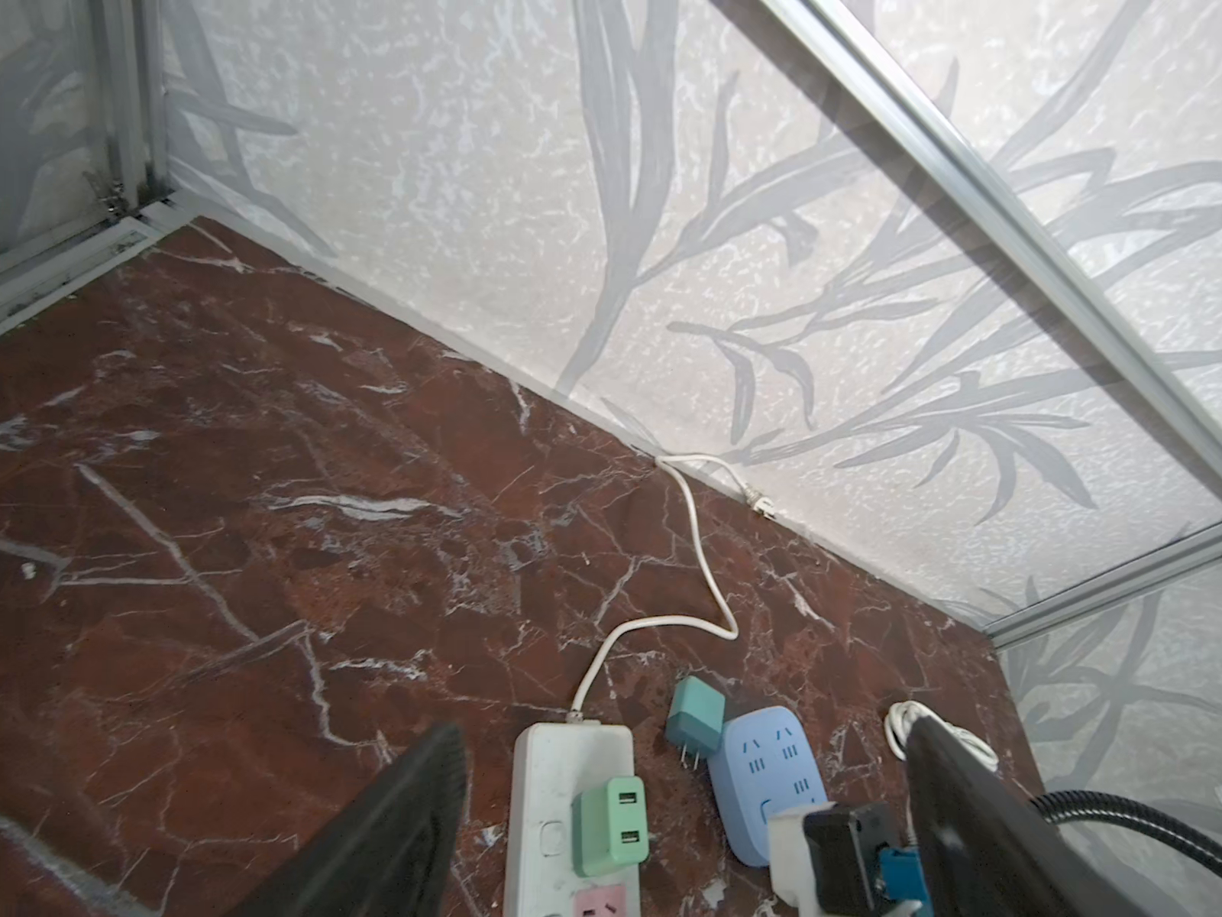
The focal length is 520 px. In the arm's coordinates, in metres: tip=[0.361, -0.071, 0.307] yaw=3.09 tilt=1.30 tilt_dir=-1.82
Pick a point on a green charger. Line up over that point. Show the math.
Green charger: at (609, 810)
Going straight down, the gripper lands at: (351, 913)
Gap right in the picture ≈ 0.103 m
Gap up in the picture ≈ 0.041 m
Picture right, in the arm's axes = (cos(yaw), sin(yaw)) = (cos(3.09), sin(3.09)) = (-0.999, 0.052)
Picture up, in the arm's axes = (-sin(yaw), cos(yaw)) = (-0.052, -0.999)
Move = gap right × picture right + gap up × picture up = 0.103 × (-0.999, 0.052) + 0.041 × (-0.052, -0.999) = (-0.105, -0.036) m
New position = tip + move = (0.361, -0.071) + (-0.105, -0.036) = (0.256, -0.107) m
Length of the move = √((-0.105)² + (-0.036)²) = 0.111 m
Lined up already (within 0.02 m)? 0.111 ≥ 0.02, so no
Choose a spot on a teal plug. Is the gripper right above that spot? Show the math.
Teal plug: at (696, 717)
Going straight down, the gripper lands at: (351, 913)
Gap right in the picture ≈ 0.204 m
Gap up in the picture ≈ 0.122 m
Picture right, in the arm's axes = (cos(yaw), sin(yaw)) = (cos(3.09), sin(3.09)) = (-0.999, 0.052)
Picture up, in the arm's axes = (-sin(yaw), cos(yaw)) = (-0.052, -0.999)
Move = gap right × picture right + gap up × picture up = 0.204 × (-0.999, 0.052) + 0.122 × (-0.052, -0.999) = (-0.210, -0.111) m
New position = tip + move = (0.361, -0.071) + (-0.210, -0.111) = (0.151, -0.182) m
Length of the move = √((-0.210)² + (-0.111)²) = 0.238 m
Lined up (within 0.02 m)? 0.238 ≥ 0.02, so no
